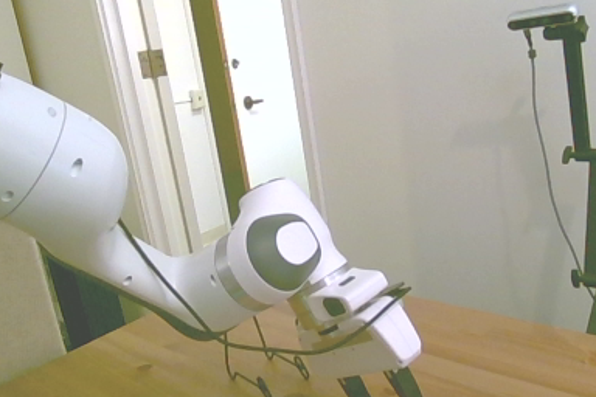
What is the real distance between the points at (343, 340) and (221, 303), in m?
0.166
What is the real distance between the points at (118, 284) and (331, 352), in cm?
27.5
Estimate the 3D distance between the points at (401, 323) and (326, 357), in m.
0.148
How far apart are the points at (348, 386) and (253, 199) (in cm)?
27.2
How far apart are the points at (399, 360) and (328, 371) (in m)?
0.155
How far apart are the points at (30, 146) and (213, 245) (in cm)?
24.4
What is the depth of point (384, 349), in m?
0.669
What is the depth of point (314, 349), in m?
0.790
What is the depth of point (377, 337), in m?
0.668
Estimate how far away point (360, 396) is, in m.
0.768
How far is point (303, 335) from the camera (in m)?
0.790
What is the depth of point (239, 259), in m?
0.619
